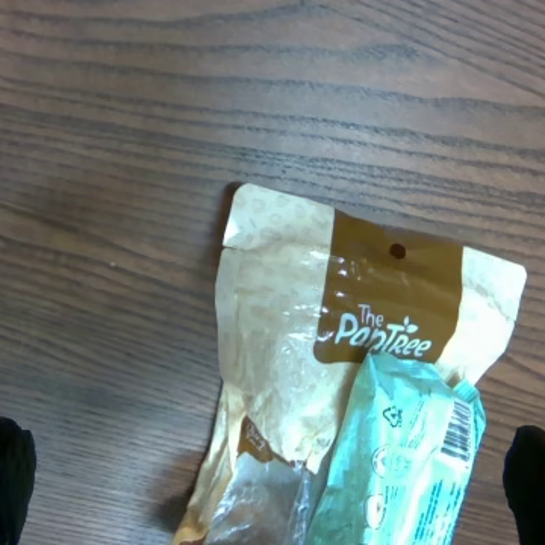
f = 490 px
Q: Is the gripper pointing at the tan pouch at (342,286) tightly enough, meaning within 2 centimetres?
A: no
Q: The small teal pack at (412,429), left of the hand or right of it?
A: right
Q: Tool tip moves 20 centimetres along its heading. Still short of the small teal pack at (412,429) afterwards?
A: no
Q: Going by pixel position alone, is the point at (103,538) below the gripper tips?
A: yes
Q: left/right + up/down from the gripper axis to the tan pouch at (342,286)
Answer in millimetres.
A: right: 32 millimetres, down: 21 millimetres
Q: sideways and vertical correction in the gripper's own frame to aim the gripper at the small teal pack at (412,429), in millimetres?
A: right: 61 millimetres, down: 73 millimetres
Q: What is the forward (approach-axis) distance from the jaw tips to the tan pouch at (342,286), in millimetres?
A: around 108 millimetres
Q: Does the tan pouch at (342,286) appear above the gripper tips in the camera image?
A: yes
